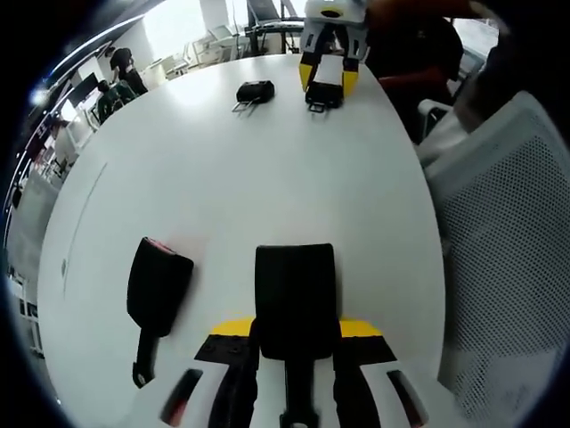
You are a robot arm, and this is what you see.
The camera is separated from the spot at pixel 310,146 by 7 in.
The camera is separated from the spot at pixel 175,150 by 8 in.
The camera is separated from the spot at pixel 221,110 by 9 in.
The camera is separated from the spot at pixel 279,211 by 6 in.
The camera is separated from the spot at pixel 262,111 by 9 in.
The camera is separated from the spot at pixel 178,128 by 9 in.
